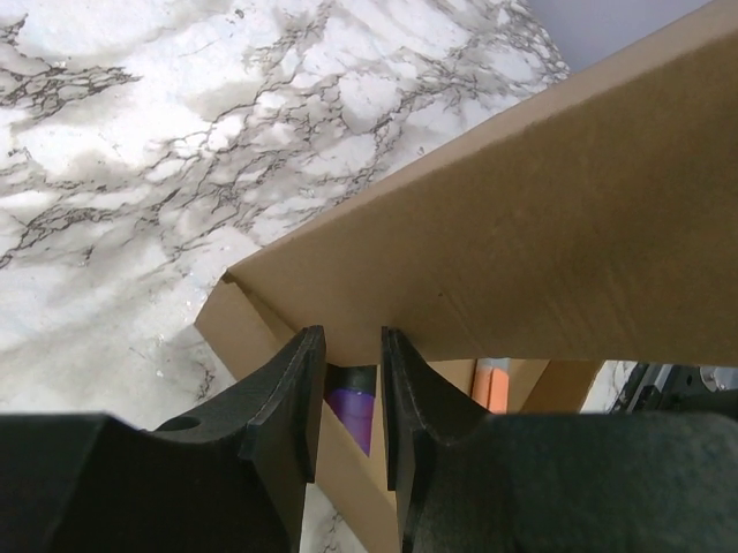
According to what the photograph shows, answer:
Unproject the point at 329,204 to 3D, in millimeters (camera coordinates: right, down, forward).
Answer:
(-29, -52, 302)

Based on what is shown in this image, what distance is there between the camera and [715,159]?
70 millimetres

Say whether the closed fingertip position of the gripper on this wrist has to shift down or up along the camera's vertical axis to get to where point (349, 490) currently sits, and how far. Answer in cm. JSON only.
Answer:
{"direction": "down", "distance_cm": 7.6}

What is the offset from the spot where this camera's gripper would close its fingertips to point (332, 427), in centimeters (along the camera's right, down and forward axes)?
(-0.8, 3.6, 2.1)

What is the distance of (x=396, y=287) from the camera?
0.436 ft

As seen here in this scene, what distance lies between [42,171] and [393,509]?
0.226m

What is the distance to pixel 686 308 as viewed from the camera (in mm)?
89

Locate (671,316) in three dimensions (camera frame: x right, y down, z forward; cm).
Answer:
(6.1, 0.7, 9.2)

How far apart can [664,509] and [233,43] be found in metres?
0.350

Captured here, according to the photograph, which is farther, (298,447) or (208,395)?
(208,395)

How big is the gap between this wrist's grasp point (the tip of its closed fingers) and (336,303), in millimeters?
15

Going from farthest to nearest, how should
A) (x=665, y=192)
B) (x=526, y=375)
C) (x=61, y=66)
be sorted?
(x=526, y=375) → (x=61, y=66) → (x=665, y=192)

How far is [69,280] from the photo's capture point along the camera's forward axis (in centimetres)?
20.6

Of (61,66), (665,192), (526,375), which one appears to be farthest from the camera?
(526,375)

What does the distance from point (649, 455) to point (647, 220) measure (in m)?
0.063

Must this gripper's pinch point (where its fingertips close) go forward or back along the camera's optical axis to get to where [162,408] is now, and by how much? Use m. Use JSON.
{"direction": "forward", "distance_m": 0.059}

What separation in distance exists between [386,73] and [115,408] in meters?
0.327

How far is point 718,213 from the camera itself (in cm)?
7.5

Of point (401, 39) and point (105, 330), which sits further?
point (401, 39)

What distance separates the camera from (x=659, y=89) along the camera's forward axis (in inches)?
2.67

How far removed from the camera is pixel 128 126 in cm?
24.7

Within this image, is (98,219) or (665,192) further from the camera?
(98,219)

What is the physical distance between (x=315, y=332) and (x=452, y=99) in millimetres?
356

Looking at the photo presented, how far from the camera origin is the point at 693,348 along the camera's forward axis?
9.4cm

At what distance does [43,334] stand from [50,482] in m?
0.203

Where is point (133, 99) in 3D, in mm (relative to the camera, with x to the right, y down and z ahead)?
(-136, -104, 254)

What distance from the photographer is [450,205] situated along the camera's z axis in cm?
10.4
